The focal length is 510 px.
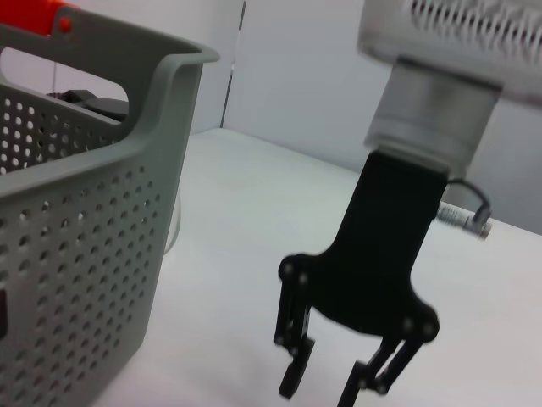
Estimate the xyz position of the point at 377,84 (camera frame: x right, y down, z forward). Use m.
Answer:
(0.169, -0.185, 0.781)

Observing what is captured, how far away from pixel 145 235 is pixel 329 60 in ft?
1.964

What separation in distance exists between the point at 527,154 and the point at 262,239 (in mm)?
462

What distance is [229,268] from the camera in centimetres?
44.9

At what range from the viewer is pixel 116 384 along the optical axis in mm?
301

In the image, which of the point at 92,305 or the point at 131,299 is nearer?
the point at 92,305

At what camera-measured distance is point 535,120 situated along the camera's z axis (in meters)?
0.737

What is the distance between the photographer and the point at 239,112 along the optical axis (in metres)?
0.858

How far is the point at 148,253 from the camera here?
0.911 ft

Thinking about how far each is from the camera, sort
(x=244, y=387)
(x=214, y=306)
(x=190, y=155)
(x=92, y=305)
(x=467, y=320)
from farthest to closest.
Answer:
(x=190, y=155) → (x=467, y=320) → (x=214, y=306) → (x=244, y=387) → (x=92, y=305)

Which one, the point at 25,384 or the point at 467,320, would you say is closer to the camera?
the point at 25,384

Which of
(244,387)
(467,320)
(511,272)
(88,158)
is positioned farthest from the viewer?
(511,272)

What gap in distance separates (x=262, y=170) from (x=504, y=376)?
0.409 meters

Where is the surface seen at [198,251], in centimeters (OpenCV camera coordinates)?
(-6.0, 4.0, 46.5)

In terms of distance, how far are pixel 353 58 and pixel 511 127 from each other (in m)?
0.249

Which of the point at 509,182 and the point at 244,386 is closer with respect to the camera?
the point at 244,386

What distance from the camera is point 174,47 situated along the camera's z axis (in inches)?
11.29

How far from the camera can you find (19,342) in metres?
0.197

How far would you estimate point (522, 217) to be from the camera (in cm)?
78.0

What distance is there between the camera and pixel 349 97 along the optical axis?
2.621ft

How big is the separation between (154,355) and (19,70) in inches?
11.71

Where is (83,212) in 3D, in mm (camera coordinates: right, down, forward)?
(-72, 2, 206)

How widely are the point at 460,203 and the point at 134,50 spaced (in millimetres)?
633
